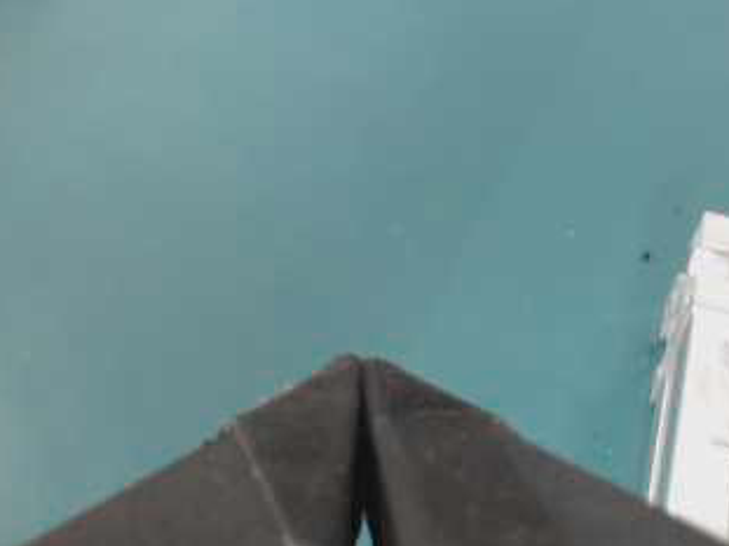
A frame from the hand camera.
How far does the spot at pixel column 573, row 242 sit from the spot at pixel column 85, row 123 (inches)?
4.5 inches
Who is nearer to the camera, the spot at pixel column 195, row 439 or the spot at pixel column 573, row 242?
the spot at pixel column 195, row 439
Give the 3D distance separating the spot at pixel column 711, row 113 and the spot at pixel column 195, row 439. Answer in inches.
6.6 inches
